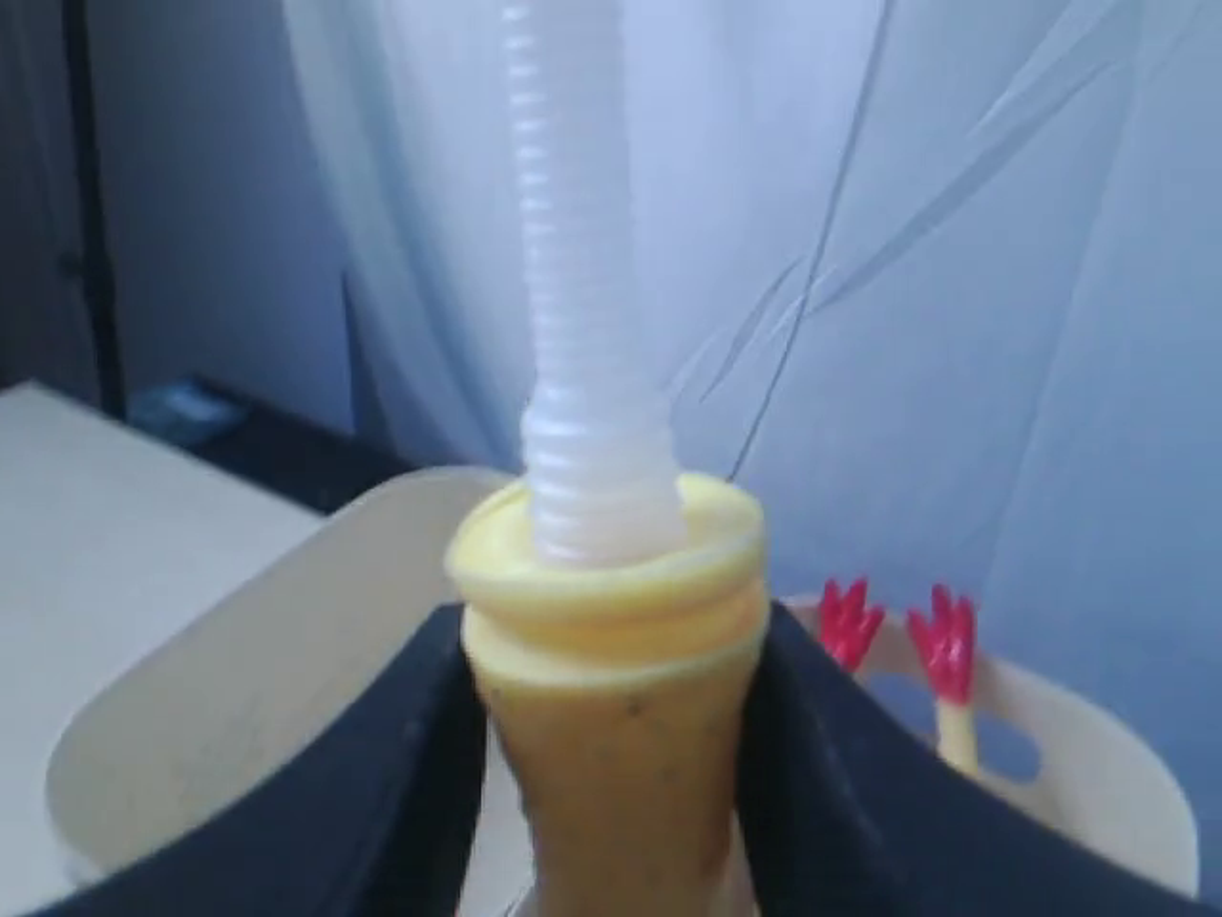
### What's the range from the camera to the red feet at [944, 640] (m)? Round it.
0.40 m or so.

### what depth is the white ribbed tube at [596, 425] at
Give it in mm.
89 mm.

